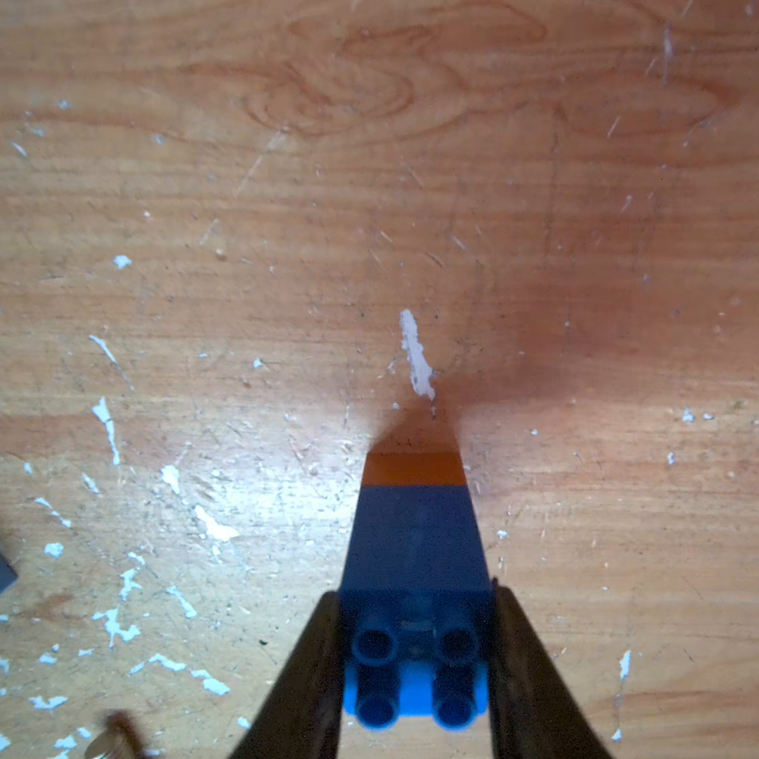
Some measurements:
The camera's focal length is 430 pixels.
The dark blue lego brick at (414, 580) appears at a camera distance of 8 cm.
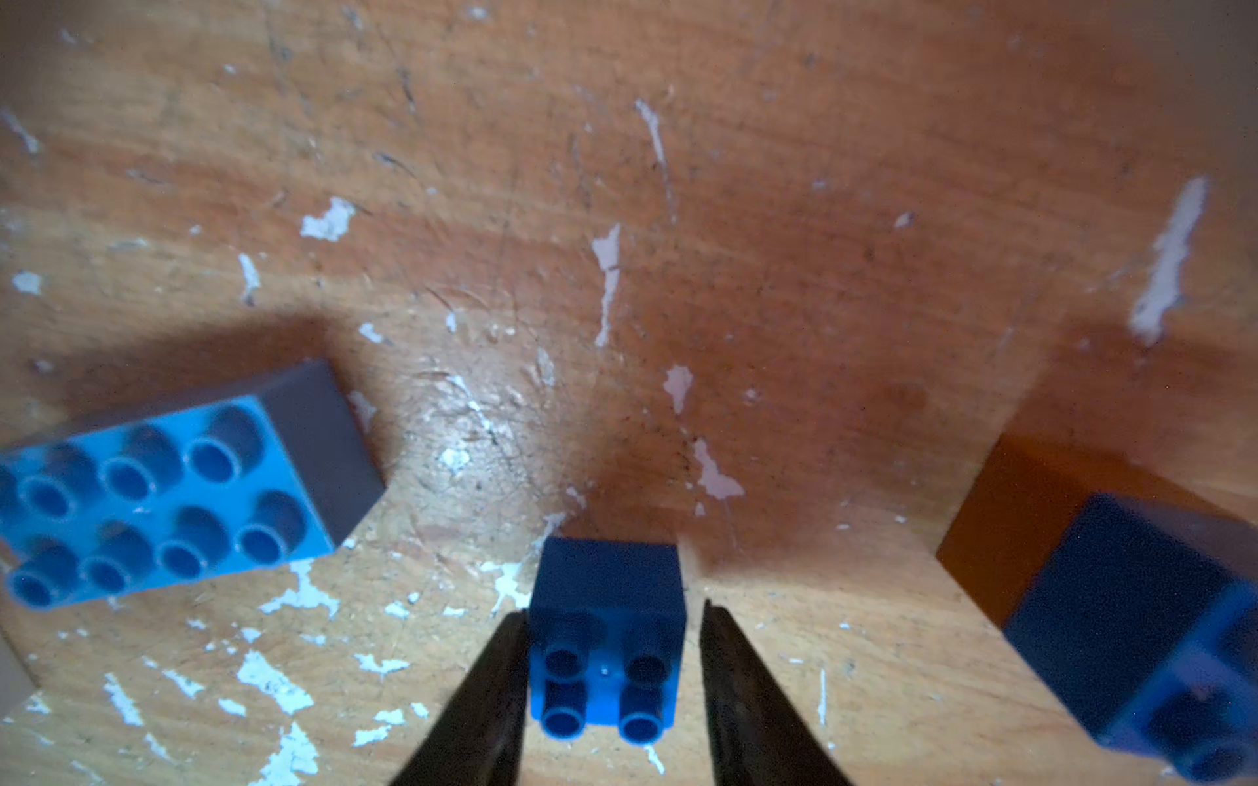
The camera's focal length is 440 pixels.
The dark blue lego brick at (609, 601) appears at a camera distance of 9 cm.
